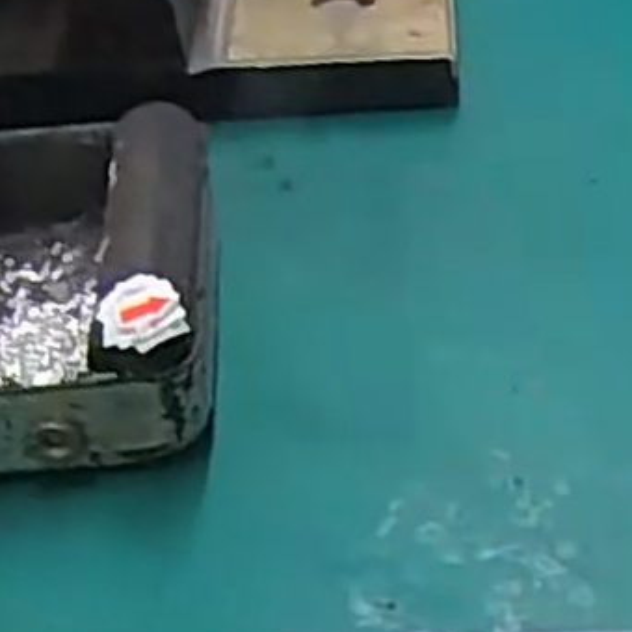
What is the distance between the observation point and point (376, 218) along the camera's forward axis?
295 mm

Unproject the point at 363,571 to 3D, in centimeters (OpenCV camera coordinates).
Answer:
(0.9, 4.7, 22.9)

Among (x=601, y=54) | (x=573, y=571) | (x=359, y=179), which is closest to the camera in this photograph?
(x=573, y=571)

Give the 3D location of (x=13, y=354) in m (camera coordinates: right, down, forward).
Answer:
(-0.065, 0.008, 0.271)

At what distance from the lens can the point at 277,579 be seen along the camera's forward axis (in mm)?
230

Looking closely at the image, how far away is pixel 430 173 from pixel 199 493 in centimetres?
10.6

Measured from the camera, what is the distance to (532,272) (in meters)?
0.281

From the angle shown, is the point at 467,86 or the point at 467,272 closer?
the point at 467,272

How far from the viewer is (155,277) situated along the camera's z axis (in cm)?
23.3

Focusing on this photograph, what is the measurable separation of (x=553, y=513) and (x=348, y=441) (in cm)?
4.3

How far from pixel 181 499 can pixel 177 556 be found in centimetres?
1.4

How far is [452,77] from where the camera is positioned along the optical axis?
0.317m

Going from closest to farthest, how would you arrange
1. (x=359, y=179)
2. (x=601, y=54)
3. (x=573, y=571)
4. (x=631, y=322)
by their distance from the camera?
(x=573, y=571) → (x=631, y=322) → (x=359, y=179) → (x=601, y=54)

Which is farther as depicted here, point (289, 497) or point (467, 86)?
point (467, 86)

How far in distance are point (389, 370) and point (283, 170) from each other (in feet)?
0.247

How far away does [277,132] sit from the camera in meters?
0.324

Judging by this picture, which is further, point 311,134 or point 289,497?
point 311,134

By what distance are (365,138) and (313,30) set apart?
3.5 cm

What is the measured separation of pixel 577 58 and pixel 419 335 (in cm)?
11.5

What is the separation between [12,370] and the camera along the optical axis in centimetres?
26.8

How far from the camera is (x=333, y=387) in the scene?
25.9 cm

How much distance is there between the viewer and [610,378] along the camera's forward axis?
25.7cm

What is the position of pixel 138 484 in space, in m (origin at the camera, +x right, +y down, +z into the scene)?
(-0.035, 0.033, 0.248)
